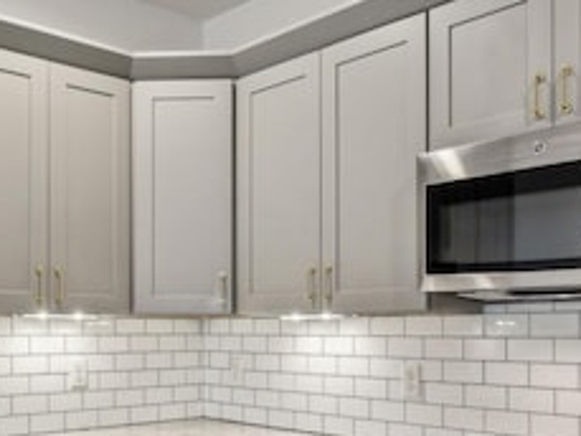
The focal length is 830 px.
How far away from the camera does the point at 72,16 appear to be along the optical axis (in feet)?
11.5

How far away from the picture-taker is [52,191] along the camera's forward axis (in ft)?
9.76

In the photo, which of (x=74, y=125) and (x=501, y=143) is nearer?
(x=501, y=143)

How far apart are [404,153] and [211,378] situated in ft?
5.27

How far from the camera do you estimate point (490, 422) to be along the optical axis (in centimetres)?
269

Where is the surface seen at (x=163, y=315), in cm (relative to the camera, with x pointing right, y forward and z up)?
(-49, 316, -38)

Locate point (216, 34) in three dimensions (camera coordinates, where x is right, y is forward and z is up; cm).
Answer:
(-35, 396, 82)

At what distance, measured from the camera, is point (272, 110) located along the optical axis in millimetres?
3084

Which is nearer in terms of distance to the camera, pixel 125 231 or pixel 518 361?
pixel 518 361

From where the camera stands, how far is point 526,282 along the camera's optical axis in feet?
7.30

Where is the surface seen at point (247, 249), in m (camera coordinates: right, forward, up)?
(-0.16, 3.09, -0.13)

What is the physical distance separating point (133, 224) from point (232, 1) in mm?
1193

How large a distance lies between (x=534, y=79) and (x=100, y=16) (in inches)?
77.8

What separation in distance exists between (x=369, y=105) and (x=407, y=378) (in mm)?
955

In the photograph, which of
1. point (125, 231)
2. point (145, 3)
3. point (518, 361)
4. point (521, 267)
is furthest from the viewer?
point (145, 3)

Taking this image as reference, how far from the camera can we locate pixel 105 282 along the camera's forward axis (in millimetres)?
3081

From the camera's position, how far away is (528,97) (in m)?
2.34

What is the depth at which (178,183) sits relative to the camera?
10.5ft

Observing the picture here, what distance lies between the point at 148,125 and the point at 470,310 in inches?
55.3

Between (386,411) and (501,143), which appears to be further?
(386,411)

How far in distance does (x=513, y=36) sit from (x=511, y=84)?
0.13 meters

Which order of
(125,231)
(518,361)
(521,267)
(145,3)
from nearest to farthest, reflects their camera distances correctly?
(521,267) → (518,361) → (125,231) → (145,3)

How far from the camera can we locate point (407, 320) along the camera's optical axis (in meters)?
2.99
